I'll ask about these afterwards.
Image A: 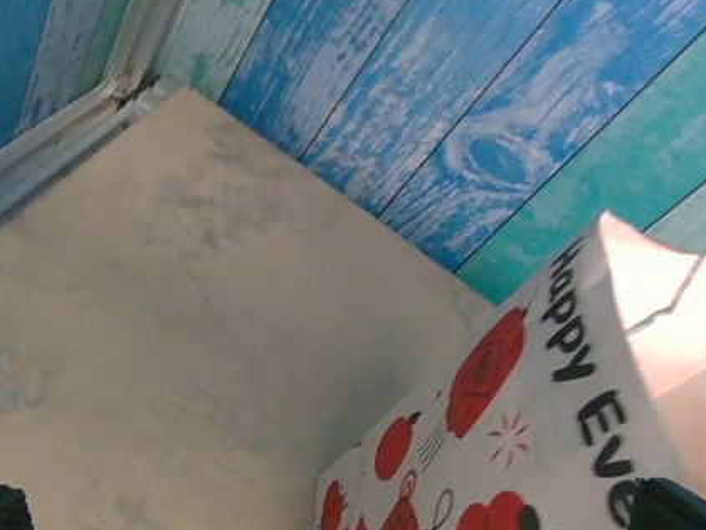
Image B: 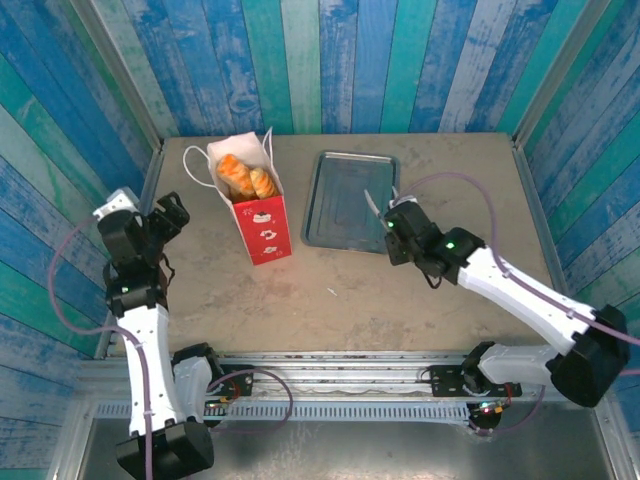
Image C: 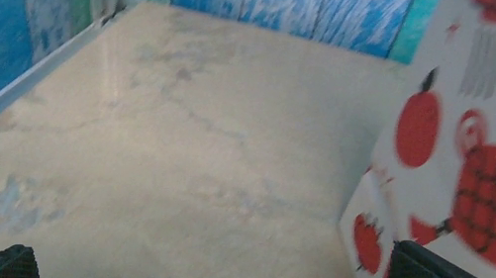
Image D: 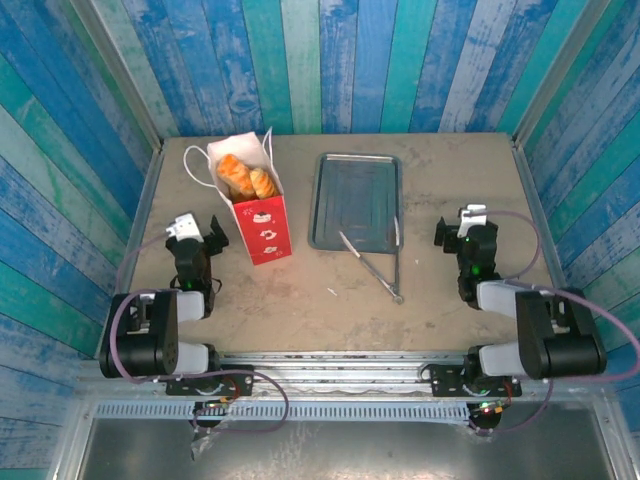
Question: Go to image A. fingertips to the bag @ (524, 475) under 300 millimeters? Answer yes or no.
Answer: Yes.

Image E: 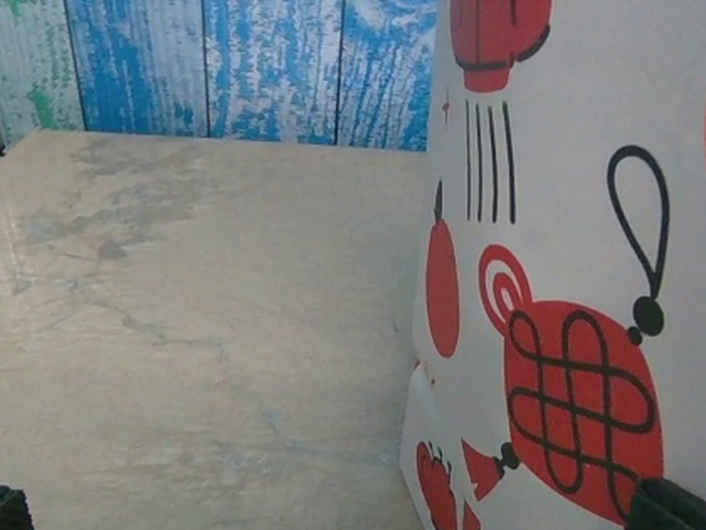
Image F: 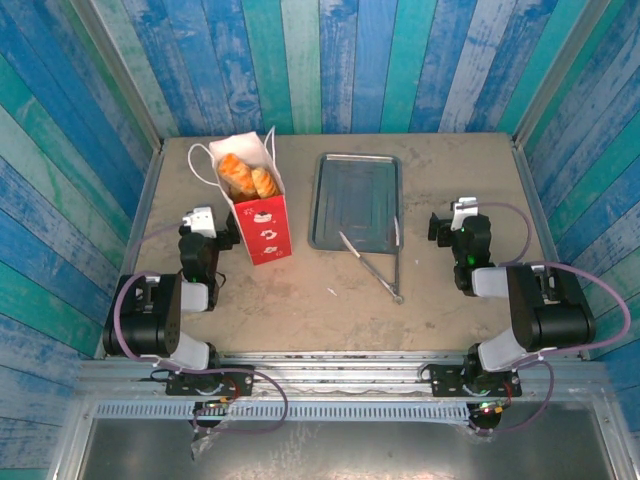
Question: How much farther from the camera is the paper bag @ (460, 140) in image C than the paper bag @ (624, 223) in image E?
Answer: 47 millimeters.

